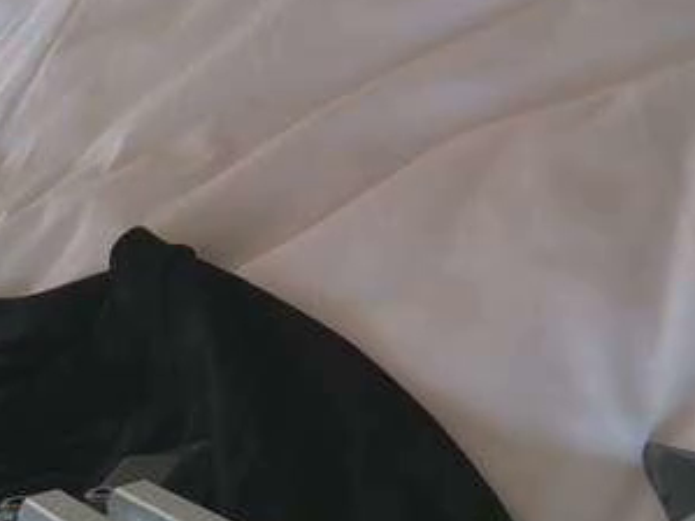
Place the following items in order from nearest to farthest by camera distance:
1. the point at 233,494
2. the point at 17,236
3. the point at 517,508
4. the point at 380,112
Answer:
1. the point at 517,508
2. the point at 233,494
3. the point at 380,112
4. the point at 17,236

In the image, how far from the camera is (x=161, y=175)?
38.0cm

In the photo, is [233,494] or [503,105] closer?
[233,494]

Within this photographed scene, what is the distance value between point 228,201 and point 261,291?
0.208ft

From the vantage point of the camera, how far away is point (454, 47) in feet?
1.11

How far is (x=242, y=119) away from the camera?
379 millimetres

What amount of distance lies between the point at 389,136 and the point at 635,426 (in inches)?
6.12

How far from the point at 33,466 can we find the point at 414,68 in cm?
19.4

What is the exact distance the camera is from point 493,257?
26.4 centimetres

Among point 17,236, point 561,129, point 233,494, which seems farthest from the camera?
point 17,236

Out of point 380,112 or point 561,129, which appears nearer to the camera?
point 561,129

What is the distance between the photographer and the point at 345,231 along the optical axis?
30.4cm

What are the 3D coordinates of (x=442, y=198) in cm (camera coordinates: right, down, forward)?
(3.1, -2.0, 29.1)

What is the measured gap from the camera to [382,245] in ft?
0.95

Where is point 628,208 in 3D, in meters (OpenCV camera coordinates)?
(0.078, -0.015, 0.248)

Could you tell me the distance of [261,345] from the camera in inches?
10.80

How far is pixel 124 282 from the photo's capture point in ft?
1.08

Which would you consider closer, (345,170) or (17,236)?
(345,170)

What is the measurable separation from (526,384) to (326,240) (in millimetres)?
99

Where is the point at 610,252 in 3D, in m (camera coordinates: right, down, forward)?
(0.071, -0.002, 0.242)

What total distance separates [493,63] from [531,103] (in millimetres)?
30

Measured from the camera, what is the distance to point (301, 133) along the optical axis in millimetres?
350
